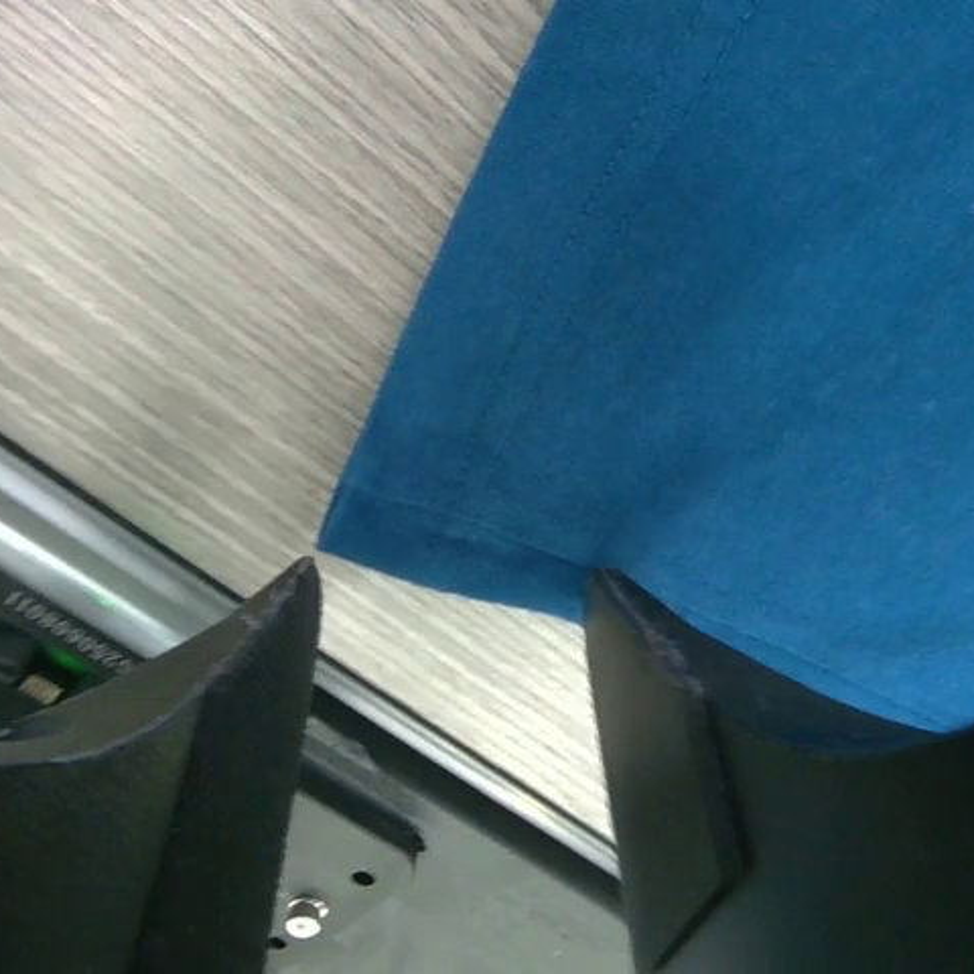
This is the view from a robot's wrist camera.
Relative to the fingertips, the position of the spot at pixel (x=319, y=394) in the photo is higher.
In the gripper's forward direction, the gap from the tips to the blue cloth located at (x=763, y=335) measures 0.024 m.
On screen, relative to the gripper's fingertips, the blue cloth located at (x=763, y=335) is higher.
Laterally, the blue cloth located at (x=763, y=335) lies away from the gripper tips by 0.052 m right.
